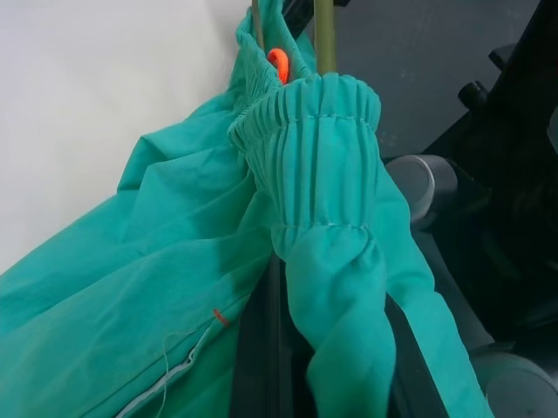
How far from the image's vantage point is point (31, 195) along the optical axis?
7.93 inches

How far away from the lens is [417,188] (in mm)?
410

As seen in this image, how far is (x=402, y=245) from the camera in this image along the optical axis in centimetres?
11.0

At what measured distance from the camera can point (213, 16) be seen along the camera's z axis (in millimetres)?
344

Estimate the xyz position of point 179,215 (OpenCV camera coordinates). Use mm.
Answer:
(-38, 2, 130)

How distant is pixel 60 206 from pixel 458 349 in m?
0.214

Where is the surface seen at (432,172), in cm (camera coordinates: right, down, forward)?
(18.0, -4.5, 40.3)

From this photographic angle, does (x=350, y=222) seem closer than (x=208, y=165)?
Yes

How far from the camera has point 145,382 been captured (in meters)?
0.079

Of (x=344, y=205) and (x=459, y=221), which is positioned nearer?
(x=344, y=205)

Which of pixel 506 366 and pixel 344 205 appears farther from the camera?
pixel 506 366

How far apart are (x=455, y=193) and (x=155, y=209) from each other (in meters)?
0.373

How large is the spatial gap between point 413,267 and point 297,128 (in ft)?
0.216

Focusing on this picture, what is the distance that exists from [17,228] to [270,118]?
7.39 inches

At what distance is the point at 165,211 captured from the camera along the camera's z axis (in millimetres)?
132

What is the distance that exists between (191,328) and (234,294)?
0.043 feet

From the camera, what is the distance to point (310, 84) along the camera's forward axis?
0.225ft

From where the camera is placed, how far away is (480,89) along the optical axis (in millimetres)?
616

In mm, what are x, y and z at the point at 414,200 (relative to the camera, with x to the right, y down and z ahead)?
(162, -12, 409)

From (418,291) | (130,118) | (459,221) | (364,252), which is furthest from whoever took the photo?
(459,221)

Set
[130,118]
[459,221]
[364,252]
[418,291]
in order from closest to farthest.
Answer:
[364,252] → [418,291] → [130,118] → [459,221]

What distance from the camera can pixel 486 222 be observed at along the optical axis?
15.40 inches

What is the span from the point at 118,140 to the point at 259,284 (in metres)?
0.208
